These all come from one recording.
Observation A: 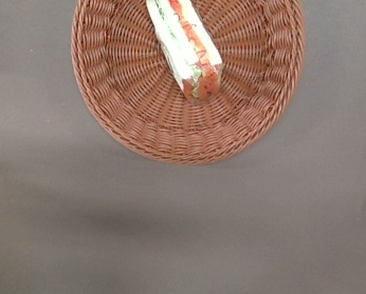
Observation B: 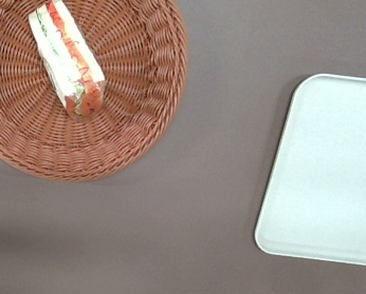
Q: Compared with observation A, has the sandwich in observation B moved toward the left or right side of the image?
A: Left.
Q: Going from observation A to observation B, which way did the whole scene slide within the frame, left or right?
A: Left.
